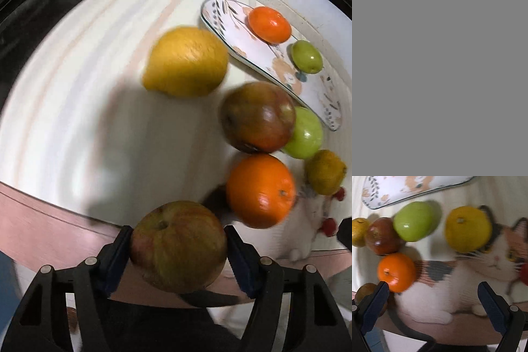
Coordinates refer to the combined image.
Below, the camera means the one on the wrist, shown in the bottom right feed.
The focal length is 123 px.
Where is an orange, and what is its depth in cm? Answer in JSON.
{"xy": [396, 272], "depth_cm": 16.3}
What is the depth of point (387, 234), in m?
0.171
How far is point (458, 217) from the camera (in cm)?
12.3
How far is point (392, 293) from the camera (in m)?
0.219
